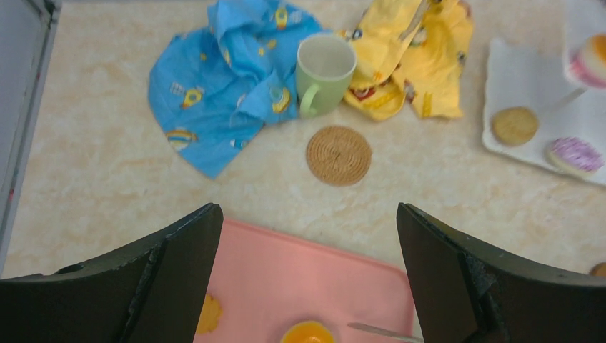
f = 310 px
How wide does the brown coaster located at (339, 155) measure?
10 centimetres

